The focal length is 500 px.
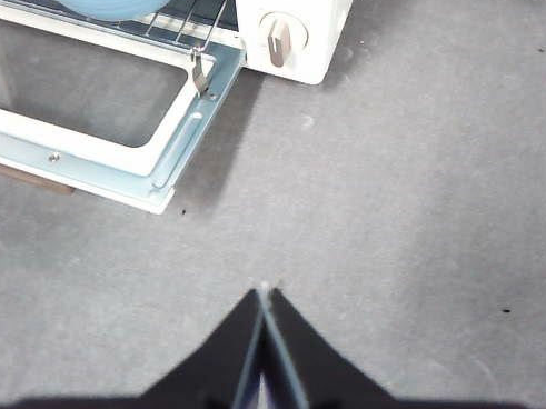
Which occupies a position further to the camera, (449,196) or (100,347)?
(449,196)

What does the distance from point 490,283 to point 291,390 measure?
1.069 ft

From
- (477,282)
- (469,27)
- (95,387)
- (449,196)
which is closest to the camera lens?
(95,387)

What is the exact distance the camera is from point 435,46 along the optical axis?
1.508 ft

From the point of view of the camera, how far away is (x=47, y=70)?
1.484 ft

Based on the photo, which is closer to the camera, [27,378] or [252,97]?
[27,378]

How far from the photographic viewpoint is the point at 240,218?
1.285 feet

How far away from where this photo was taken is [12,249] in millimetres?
381

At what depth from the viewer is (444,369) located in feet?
1.134

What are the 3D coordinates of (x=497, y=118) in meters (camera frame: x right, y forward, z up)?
(0.189, 0.427, 0.073)

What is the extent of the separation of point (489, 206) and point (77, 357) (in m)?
0.326

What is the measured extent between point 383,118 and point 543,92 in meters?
0.141

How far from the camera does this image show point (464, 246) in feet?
1.251

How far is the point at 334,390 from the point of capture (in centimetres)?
8.1

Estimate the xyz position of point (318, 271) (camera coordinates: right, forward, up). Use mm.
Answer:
(34, 374, -50)

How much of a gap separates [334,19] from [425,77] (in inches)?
4.90

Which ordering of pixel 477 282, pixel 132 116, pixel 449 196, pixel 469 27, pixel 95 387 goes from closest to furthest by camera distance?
pixel 95 387, pixel 477 282, pixel 449 196, pixel 132 116, pixel 469 27

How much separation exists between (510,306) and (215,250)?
0.716 ft

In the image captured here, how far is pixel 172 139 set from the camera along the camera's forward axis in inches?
14.01

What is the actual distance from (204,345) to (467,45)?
44.5 centimetres

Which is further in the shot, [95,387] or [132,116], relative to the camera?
[132,116]

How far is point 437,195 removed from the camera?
399mm

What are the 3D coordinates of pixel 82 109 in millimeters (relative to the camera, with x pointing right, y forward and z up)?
(-165, 434, 83)
